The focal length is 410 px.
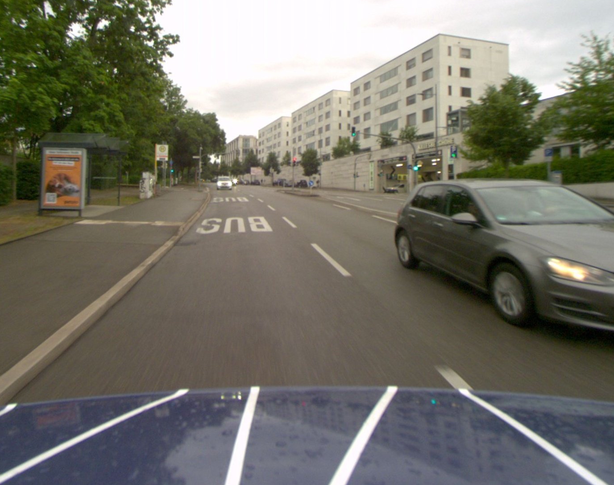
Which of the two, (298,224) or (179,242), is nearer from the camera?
(179,242)

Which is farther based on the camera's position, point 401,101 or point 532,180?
point 401,101

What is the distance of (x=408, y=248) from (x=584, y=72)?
27703 mm

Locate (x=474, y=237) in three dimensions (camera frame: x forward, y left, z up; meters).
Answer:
(5.36, -2.01, 0.10)

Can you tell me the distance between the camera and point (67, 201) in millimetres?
12396

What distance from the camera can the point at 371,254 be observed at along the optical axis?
8.43 m

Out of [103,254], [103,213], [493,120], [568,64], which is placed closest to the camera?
[103,254]

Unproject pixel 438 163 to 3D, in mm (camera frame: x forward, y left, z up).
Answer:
(59880, -18317, 11573)

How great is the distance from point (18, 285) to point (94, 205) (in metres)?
12.8

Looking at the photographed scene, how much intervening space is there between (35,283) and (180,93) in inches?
2876

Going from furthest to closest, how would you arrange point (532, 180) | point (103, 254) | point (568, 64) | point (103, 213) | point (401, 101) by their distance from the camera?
1. point (401, 101)
2. point (532, 180)
3. point (568, 64)
4. point (103, 213)
5. point (103, 254)

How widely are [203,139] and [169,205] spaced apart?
45566 millimetres

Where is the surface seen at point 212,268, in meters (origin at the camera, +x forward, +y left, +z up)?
(7.63, 1.83, -0.49)

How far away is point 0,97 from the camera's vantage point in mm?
13916

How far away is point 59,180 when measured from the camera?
12.3 meters

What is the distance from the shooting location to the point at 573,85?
2717cm

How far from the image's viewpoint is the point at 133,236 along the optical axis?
10307 mm

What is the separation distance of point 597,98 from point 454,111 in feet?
81.6

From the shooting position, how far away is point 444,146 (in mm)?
51508

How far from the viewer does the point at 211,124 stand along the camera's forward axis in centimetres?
6217

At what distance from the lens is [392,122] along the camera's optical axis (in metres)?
70.0

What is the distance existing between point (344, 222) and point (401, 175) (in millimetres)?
55289

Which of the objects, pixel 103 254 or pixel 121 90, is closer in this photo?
pixel 103 254
